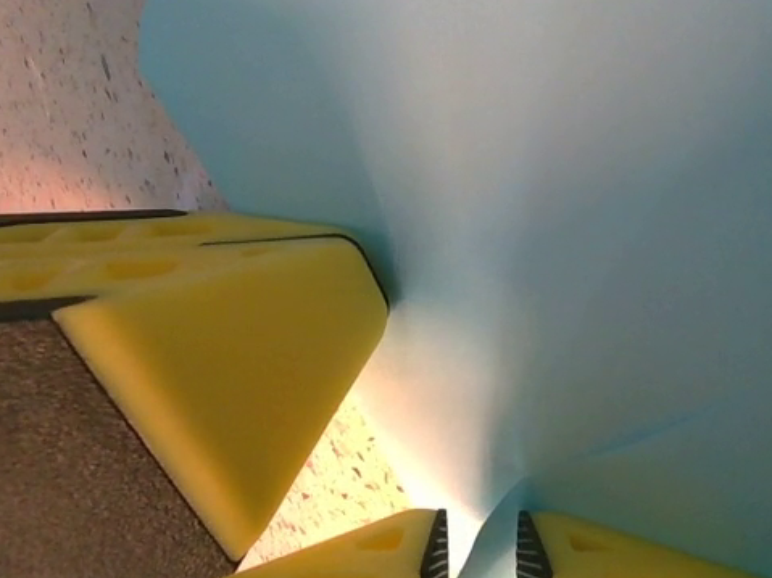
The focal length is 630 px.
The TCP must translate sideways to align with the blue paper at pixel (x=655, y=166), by 16mm to the right.
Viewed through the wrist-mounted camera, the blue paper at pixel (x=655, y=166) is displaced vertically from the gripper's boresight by 57mm up.
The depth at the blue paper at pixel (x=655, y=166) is 61mm.
